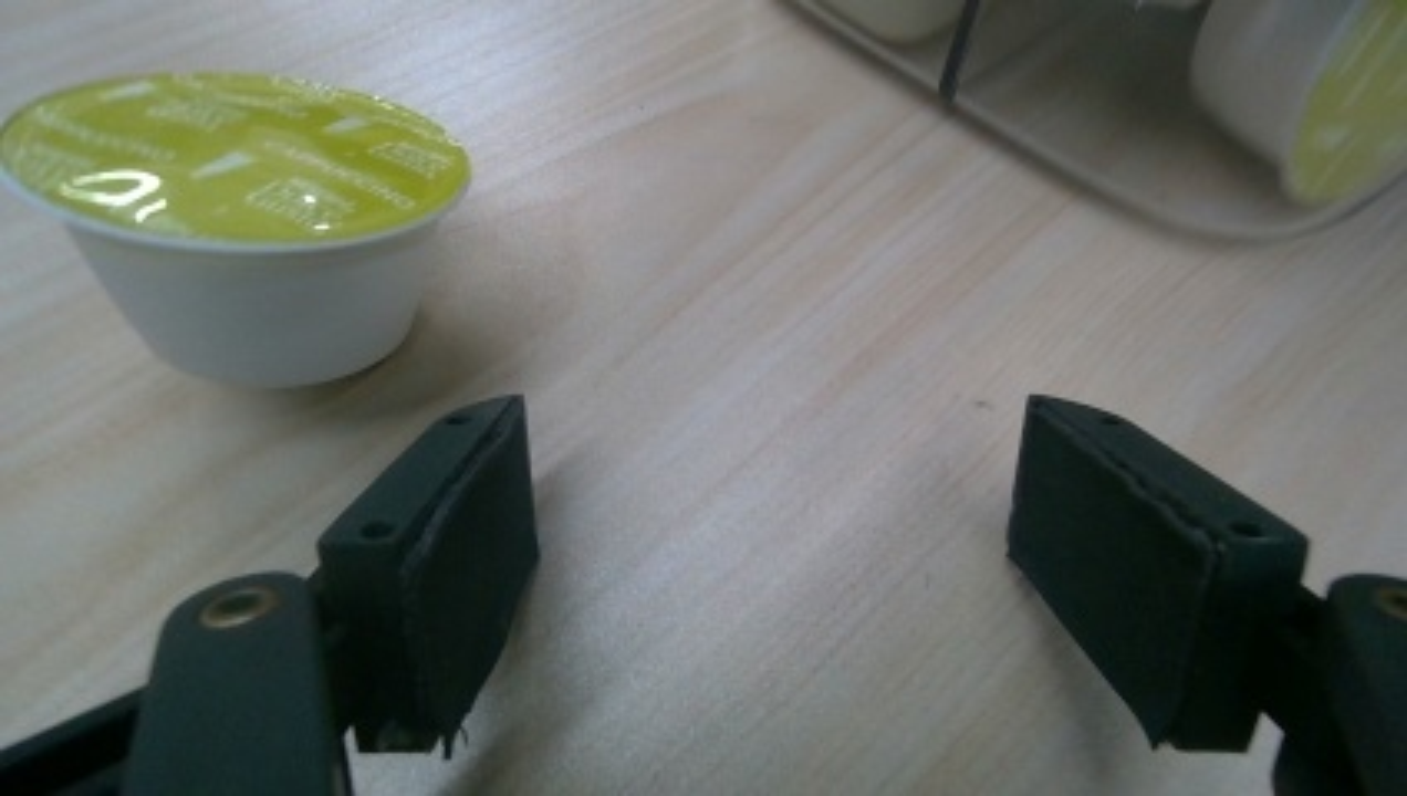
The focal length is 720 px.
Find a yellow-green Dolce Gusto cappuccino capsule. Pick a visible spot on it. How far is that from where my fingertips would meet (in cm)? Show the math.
Where the fingertips would meet: pixel (765, 446), depth ~ 11.4 cm
Yellow-green Dolce Gusto cappuccino capsule: pixel (250, 190), depth ~ 9.2 cm
Forward = object depth - fingertip depth = 9.2 - 11.4 = -2.2 cm
Right of the fingertips ~ -6.8 cm
Down from the fingertips ~ -3.4 cm
Distance = sqrt(forward**2 + right**2 + down**2) = sqrt((-2.2)**2 + (-6.8)**2 + (-3.4)**2) = 7.9 cm
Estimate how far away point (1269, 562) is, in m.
0.06
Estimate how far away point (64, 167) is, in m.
0.09
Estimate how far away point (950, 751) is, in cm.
9.6
